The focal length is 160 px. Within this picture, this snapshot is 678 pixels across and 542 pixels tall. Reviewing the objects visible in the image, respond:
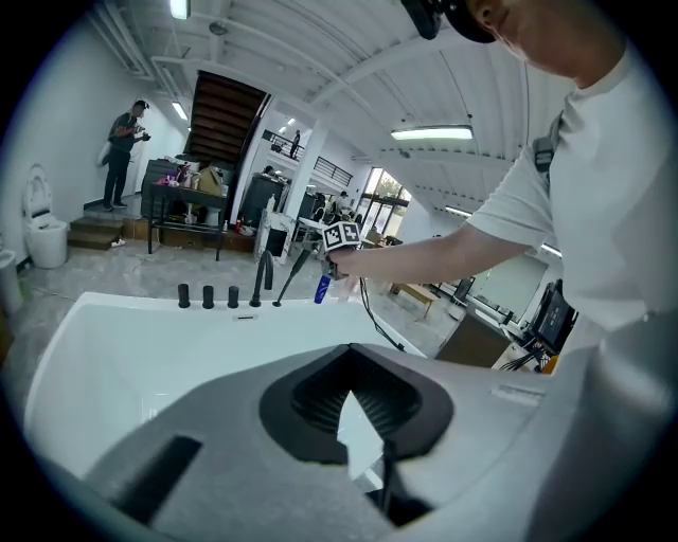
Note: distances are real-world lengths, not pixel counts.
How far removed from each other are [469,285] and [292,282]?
5295 millimetres

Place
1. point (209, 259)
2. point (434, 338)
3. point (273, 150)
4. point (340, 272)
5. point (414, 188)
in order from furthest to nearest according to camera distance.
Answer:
point (273, 150)
point (414, 188)
point (434, 338)
point (209, 259)
point (340, 272)

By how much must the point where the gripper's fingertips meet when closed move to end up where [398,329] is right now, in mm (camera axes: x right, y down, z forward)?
(789, 828, 2049)

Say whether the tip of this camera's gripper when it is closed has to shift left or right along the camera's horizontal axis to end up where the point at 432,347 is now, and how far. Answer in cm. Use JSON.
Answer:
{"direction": "right", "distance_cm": 124.7}

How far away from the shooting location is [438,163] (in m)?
2.671

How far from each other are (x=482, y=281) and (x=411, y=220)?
3172 millimetres

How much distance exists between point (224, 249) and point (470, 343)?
340.9 cm

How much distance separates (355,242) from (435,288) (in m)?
5.769

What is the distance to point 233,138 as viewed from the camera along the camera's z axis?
8.243 ft

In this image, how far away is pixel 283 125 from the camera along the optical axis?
548.7cm

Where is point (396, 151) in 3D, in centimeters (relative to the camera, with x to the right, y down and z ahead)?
(117.5, -259.0, 298.7)

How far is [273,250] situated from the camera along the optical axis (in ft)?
7.737

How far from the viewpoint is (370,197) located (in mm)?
5189

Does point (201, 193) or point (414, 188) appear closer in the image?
point (201, 193)

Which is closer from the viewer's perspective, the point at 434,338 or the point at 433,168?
the point at 434,338

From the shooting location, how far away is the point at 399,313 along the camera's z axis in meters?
2.654

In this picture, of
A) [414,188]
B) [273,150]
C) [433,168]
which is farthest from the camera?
[273,150]

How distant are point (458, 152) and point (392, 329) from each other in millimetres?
3068

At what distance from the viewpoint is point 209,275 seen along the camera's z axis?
1545 millimetres

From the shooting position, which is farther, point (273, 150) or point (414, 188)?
point (273, 150)

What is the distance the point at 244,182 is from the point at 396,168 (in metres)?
3.526

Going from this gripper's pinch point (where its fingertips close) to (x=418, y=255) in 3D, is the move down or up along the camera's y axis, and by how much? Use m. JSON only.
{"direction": "up", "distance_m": 0.082}

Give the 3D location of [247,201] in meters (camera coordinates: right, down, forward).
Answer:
(-1.707, -1.196, 2.479)

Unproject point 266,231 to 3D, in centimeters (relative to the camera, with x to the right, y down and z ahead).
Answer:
(-111.8, -54.5, 216.4)

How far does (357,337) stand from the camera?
78.6 centimetres

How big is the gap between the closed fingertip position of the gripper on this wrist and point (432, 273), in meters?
0.282

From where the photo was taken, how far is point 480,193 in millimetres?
2839
